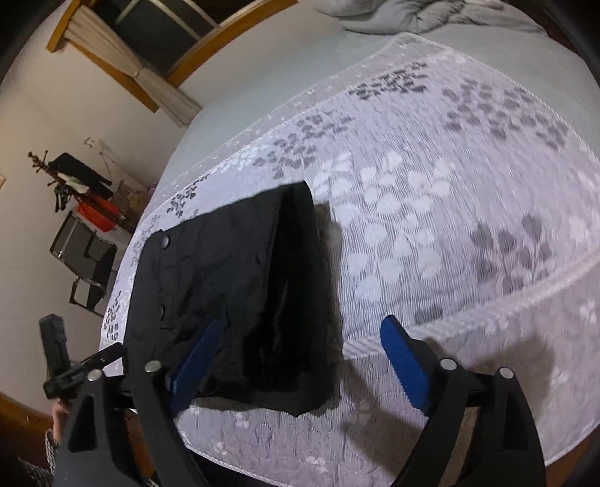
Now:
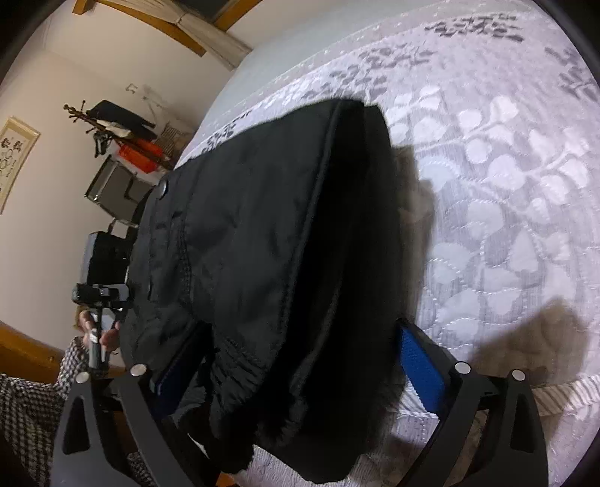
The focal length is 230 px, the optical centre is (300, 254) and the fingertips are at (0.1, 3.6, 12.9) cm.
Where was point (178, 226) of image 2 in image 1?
[187, 262]
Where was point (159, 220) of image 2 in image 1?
[167, 263]
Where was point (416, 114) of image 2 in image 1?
[334, 177]
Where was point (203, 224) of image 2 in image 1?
[208, 260]
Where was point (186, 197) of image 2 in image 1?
[194, 245]
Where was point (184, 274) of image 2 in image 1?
[198, 292]
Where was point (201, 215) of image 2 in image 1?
[207, 255]
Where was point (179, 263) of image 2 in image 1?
[193, 286]
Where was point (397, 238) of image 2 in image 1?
[324, 256]
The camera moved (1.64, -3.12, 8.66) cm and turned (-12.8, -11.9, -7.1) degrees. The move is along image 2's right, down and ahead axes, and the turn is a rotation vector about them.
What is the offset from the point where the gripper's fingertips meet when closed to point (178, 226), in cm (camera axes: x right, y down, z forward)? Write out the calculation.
Match in image 1: (187, 262)
Lens distortion: large, but it has little effect on this depth
With the camera's turn undone = (187, 262) rotated by (12.8, 11.9, 7.1) degrees = (243, 201)
Parallax in x = 243 - 178 = 65 px
Pixels from centre = 243 - 300 = -57 px
Depth = (focal length * move right - pixels from centre * move ahead) / parallax = (230 * 1.64 - (-57) * 8.66) / 65 = (377.2 - (-493.62)) / 65 = 870.82 / 65 = 13.4 cm
Right of the camera: about -7.9 cm
Down from the camera: about -1.8 cm
From the fingertips = (right, down, depth) - fingertips = (-7.9, -1.8, 13.4) - (0.1, 3.6, 12.9) = (-8.0, -5.4, 0.5) cm
Would the fingertips close on that exact spot? no
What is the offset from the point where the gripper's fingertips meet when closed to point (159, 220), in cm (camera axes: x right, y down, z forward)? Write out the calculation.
Match in image 1: (167, 263)
Lens distortion: large, but it has little effect on this depth
With the camera's turn undone = (167, 263) rotated by (12.8, 11.9, 7.1) degrees = (225, 200)
Parallax in x = 225 - 159 = 66 px
Pixels from centre = 225 - 300 = -75 px
Depth = (focal length * move right - pixels from centre * move ahead) / parallax = (230 * 1.64 - (-75) * 8.66) / 66 = (377.2 - (-649.5)) / 66 = 1026.7 / 66 = 15.6 cm
Right of the camera: about -11.1 cm
Down from the camera: about -2.7 cm
From the fingertips = (right, down, depth) - fingertips = (-11.1, -2.7, 15.6) - (0.1, 3.6, 12.9) = (-11.2, -6.3, 2.7) cm
Would the fingertips close on that exact spot? no
